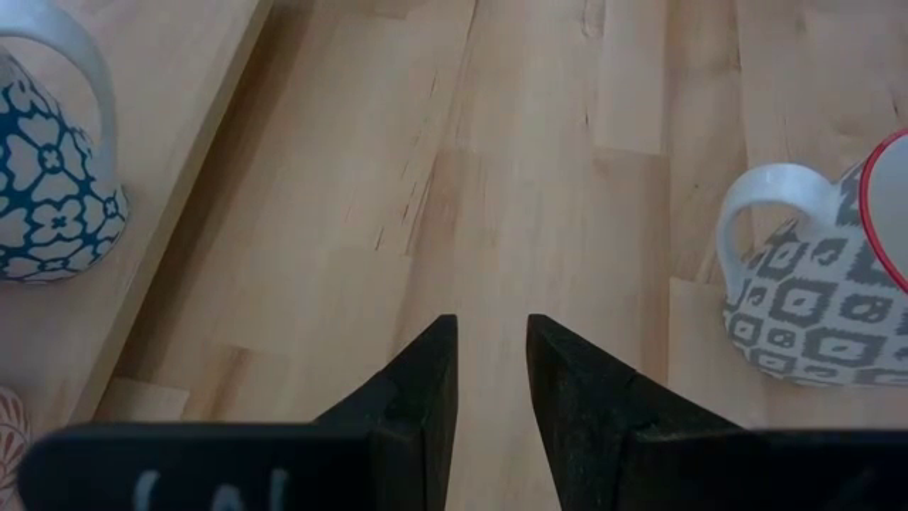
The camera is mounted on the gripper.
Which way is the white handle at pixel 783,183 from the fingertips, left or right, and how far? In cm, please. right by 10.4cm
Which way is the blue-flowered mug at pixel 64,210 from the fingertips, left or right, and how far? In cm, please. left by 16.1cm
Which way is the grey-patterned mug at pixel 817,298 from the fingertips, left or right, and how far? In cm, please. right by 11.9cm
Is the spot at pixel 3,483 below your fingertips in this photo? yes
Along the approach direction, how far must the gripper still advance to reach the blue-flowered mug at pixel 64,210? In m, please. 0.073m
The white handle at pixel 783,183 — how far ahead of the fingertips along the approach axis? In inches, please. 2.5in
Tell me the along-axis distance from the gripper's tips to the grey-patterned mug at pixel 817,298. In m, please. 0.052m
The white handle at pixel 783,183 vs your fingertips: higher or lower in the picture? higher
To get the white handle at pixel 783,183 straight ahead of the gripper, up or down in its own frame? up
